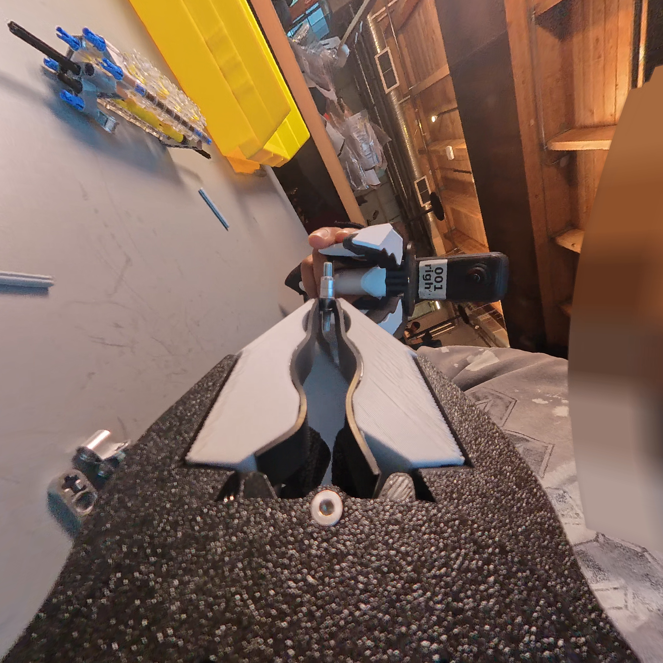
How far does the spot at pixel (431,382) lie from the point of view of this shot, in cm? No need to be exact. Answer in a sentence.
The spot at pixel (431,382) appears at a camera distance of 9 centimeters.
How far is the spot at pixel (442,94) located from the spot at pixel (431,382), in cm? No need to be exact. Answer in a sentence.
The straight-line distance between the spot at pixel (442,94) and the spot at pixel (431,382) is 658 centimeters.
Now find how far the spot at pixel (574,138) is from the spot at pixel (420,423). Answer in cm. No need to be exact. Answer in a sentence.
Taking depth into account, the spot at pixel (420,423) and the spot at pixel (574,138) are 440 centimeters apart.
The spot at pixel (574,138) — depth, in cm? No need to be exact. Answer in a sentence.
The camera sees the spot at pixel (574,138) at a depth of 297 centimeters.
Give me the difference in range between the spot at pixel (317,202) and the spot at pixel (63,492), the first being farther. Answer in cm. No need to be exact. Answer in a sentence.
With the spot at pixel (63,492) set to zero depth, the spot at pixel (317,202) sits at 58 centimeters.
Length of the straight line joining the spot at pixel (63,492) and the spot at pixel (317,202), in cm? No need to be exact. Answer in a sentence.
distance from the spot at pixel (63,492) to the spot at pixel (317,202) is roughly 69 centimeters
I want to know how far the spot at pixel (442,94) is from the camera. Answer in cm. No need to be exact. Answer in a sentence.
Looking through the camera, the spot at pixel (442,94) is about 484 centimeters away.
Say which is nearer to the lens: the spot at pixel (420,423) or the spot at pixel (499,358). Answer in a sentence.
Between the spot at pixel (420,423) and the spot at pixel (499,358), the one that comes first in depth is the spot at pixel (420,423).
